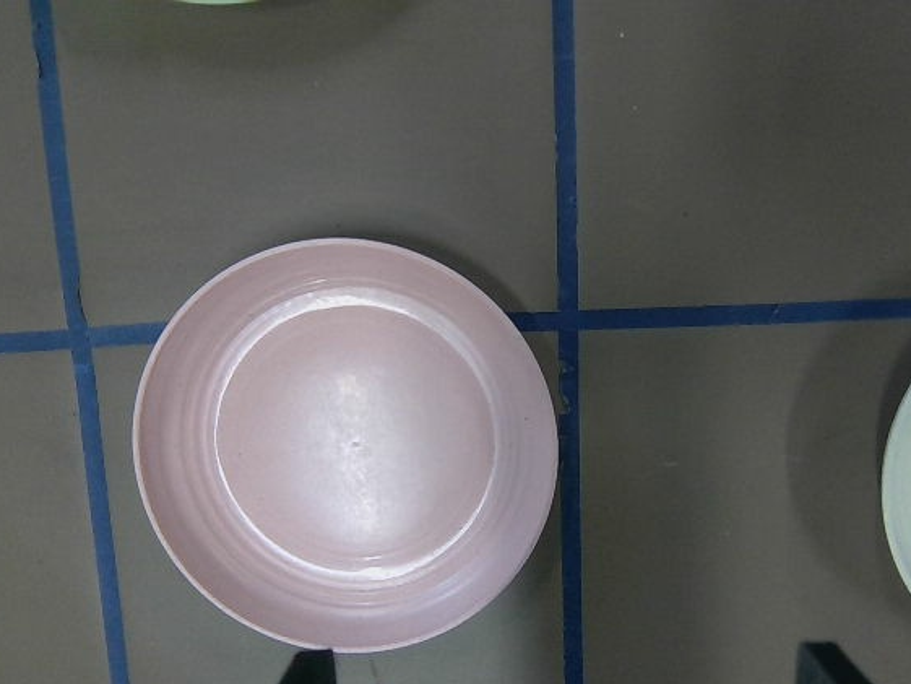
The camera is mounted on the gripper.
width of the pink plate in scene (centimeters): 20.7
